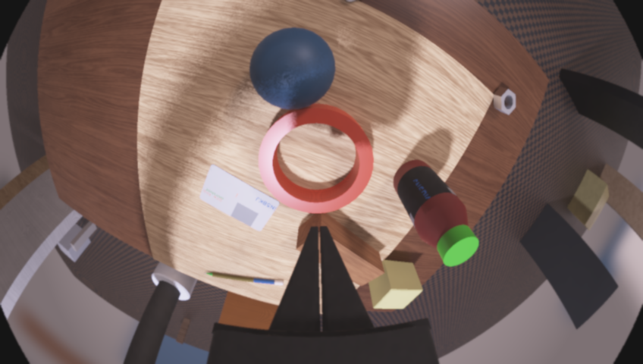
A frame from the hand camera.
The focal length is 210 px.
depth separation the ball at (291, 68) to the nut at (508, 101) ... 5.1cm
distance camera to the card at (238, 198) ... 22.7cm
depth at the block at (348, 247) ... 22.1cm
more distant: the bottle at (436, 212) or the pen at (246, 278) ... the pen
